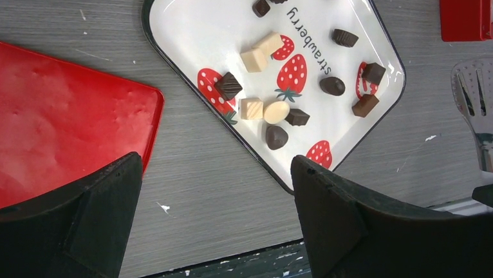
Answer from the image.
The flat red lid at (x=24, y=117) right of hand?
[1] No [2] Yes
[1]
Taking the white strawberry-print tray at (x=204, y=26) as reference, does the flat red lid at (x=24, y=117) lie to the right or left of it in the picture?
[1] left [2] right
[1]
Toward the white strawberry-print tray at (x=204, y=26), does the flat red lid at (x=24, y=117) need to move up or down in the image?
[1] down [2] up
[2]
